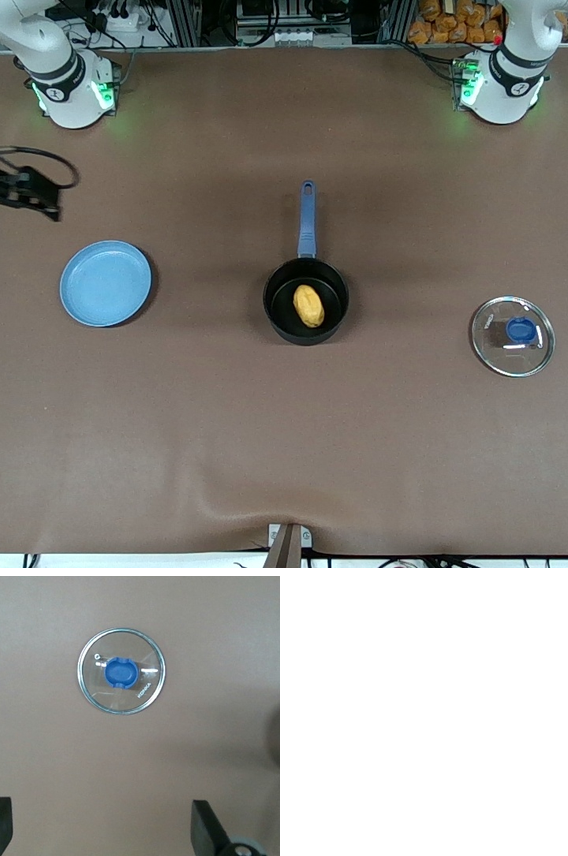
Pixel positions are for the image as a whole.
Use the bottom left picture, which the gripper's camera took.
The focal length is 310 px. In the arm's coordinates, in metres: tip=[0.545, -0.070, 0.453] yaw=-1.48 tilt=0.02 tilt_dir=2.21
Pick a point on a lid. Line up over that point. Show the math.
Lid: pixel (121, 670)
Spot straight below the gripper: (120, 710)
Error right in the picture ≈ 0.004 m
Error up in the picture ≈ 0.080 m
Picture right, in the arm's axes = (cos(yaw), sin(yaw)) = (cos(-1.48), sin(-1.48)) = (0.091, -0.996)
Picture up, in the arm's axes = (-sin(yaw), cos(yaw)) = (0.996, 0.091)
Move = error right · picture right + error up · picture up = 0.004 · (0.091, -0.996) + 0.080 · (0.996, 0.091) = (0.080, 0.003) m
Target = tip + move = (0.545, -0.070) + (0.080, 0.003) = (0.625, -0.067) m
Distance to move = √(0.080² + 0.003²) = 0.080 m
Lined up already (within 0.02 m)? 0.080 ≥ 0.02, so no
